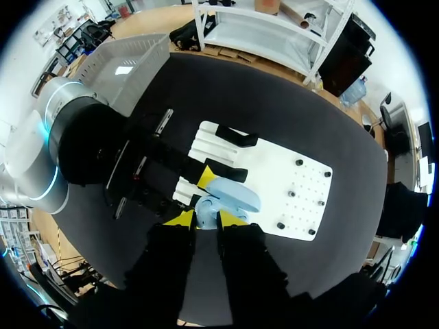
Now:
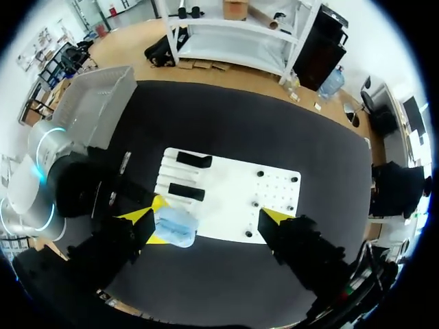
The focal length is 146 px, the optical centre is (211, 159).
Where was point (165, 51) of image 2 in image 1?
[191, 35]
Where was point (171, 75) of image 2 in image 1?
hidden
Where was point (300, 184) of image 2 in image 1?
[331, 180]
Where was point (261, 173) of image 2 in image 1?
[300, 161]
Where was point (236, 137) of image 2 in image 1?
[277, 121]
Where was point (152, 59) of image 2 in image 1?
[177, 41]
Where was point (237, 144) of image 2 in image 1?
[278, 129]
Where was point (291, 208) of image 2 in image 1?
[323, 203]
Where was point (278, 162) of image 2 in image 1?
[312, 154]
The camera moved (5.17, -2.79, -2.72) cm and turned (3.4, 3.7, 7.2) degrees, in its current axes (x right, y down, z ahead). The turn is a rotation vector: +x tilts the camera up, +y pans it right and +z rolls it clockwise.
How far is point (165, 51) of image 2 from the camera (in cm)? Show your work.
In image 1: (191, 35)
Lens distortion: too large to triangulate
Depth by eye ≈ 115.6 cm
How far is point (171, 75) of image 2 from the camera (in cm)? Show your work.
In image 1: hidden, so can't triangulate
Depth by eye ≈ 126.5 cm
